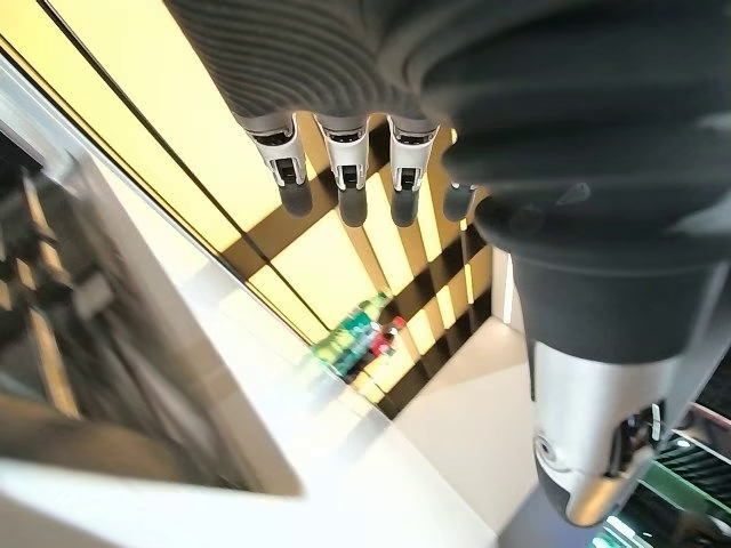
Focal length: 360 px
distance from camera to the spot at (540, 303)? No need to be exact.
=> Approximately 3 inches.
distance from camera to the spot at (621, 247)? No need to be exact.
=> Approximately 2 inches.
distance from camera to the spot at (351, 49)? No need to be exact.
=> Approximately 3 inches.
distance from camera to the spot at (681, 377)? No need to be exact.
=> Approximately 3 inches.
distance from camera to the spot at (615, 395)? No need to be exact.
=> Approximately 3 inches.
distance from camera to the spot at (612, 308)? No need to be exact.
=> Approximately 3 inches.
